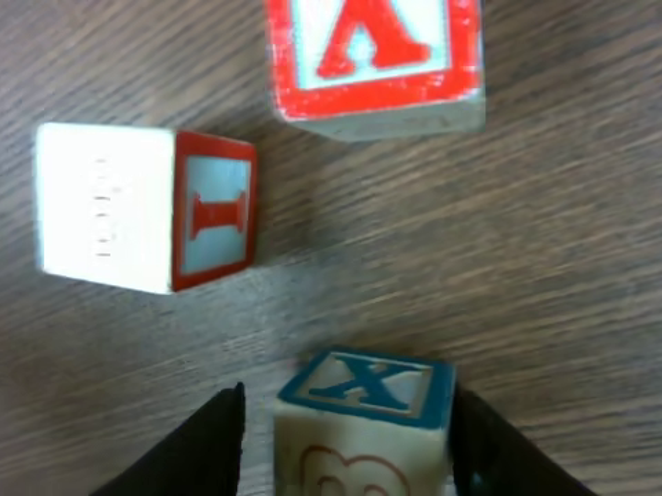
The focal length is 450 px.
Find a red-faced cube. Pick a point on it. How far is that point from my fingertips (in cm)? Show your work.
Where the fingertips would meet: at (347, 411), depth ≈ 9.5 cm
Red-faced cube: at (375, 57), depth ≈ 6.4 cm
Ahead = object depth - fingertip depth = 6.4 - 9.5 = -3.1 cm
Right of the fingertips ≈ 0.4 cm
Down from the fingertips ≈ -6.2 cm
Distance = √(ahead² + right² + down²) = √((-3.1)² + 0.4² + (-6.2)²) = 6.9 cm
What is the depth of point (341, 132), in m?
0.083
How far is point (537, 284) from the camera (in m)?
0.090
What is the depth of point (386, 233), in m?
0.098
